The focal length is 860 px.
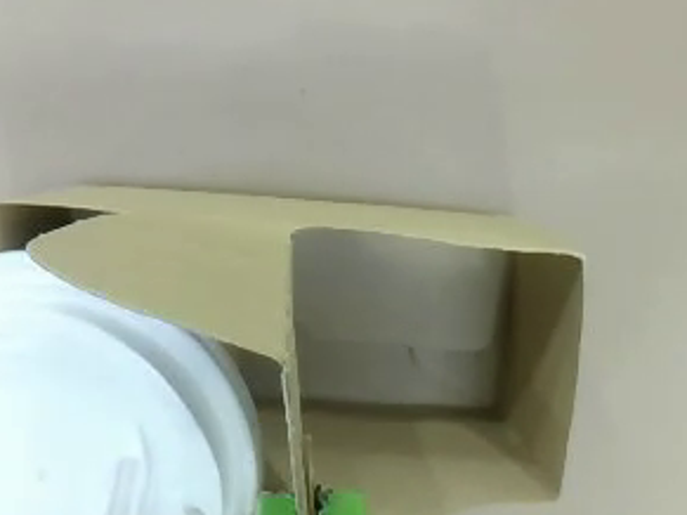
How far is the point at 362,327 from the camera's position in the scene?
346 mm

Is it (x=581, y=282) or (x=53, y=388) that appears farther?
(x=581, y=282)

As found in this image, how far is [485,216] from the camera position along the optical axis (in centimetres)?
33.4

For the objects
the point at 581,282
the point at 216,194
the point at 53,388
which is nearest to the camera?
the point at 53,388

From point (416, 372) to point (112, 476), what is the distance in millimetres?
200

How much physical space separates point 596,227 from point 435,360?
8.6cm

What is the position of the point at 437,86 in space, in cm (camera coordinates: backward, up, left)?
(-33.2, 6.8, -3.7)

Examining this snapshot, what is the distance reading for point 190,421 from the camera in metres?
0.166

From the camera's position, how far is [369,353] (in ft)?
1.142

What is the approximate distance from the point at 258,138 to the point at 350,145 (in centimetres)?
3.6

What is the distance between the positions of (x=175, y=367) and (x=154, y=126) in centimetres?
18.1

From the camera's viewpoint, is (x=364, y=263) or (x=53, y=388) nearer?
(x=53, y=388)

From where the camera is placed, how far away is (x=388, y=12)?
1.073 feet

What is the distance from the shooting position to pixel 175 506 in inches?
6.61

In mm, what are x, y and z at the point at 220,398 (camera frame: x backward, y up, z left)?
(-172, -29, 25)

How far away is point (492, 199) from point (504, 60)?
5.6cm

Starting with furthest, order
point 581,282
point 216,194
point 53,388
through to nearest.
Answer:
point 216,194, point 581,282, point 53,388

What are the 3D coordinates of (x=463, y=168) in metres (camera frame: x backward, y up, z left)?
(-0.338, 0.035, -0.048)

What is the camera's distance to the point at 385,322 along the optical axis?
1.137ft

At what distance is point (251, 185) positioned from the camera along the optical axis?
334 millimetres

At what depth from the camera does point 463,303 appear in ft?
1.138
